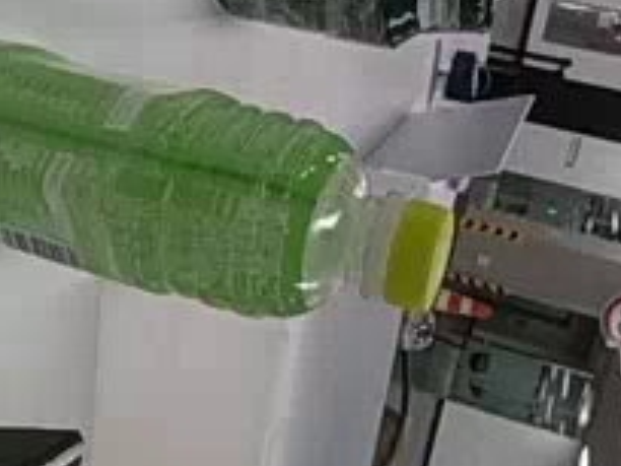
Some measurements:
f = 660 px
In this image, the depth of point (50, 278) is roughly 279 mm.
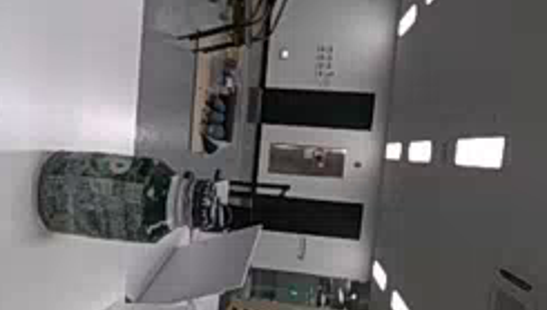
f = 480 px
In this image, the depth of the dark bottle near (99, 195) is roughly 334 mm.
